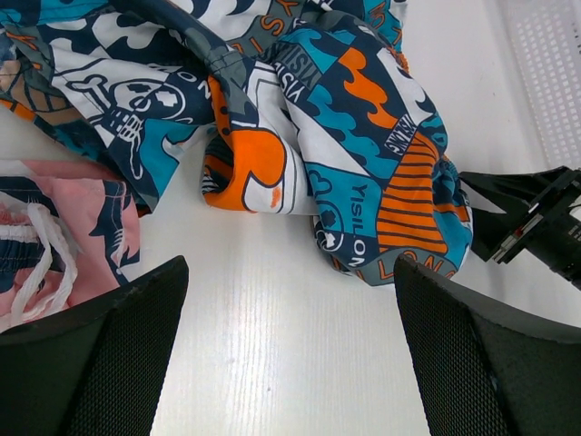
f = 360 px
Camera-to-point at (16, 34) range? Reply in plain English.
In this image, the depth of the point at (16, 34) is roughly 22.7 centimeters.
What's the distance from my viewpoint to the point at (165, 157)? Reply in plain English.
Relative to the camera, the point at (165, 157) sits at a depth of 26.6 centimeters.
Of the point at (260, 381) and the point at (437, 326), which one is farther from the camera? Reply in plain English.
Checking the point at (437, 326) against the point at (260, 381), the farther from the camera turns out to be the point at (260, 381).
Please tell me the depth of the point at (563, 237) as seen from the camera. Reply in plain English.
By my estimate, the point at (563, 237) is 35.1 centimeters from the camera.
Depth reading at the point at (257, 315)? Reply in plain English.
Along the camera's viewing axis, the point at (257, 315) is 31.0 centimeters out.
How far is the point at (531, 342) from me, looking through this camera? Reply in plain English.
The photo places the point at (531, 342) at a depth of 6.4 centimeters.
